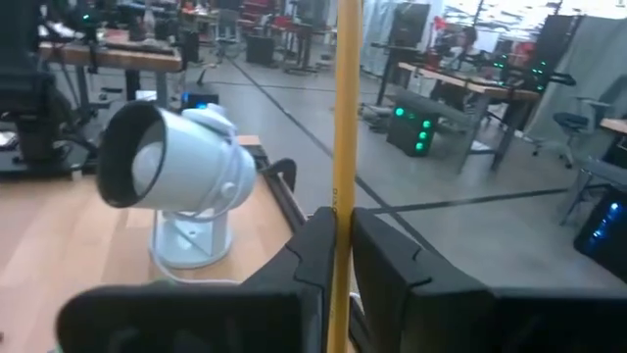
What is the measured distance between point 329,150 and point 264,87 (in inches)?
87.82

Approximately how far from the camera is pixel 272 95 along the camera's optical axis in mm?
4469

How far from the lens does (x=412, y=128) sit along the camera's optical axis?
3.121m

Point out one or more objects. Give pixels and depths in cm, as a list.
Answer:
- yellow pencil [344, 117]: 9.9 cm

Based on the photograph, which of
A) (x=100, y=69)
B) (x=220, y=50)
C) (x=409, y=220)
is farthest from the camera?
(x=220, y=50)

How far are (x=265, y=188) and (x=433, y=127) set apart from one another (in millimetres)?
2798

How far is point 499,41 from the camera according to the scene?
134.64 inches

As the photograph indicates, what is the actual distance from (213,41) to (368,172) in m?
4.037

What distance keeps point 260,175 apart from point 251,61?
5407 millimetres

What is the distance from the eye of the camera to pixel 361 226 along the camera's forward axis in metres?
0.090

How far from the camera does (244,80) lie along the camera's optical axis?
482.1cm

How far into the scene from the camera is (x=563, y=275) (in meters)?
1.799

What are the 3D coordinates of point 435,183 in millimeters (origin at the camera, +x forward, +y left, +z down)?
(2661, -1028, 83)

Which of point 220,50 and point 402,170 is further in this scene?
point 220,50

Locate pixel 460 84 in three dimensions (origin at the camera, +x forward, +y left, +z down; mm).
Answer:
(2772, -1299, -781)

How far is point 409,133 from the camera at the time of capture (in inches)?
124.35

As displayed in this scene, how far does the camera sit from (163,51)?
1664 mm

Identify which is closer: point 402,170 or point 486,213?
point 486,213
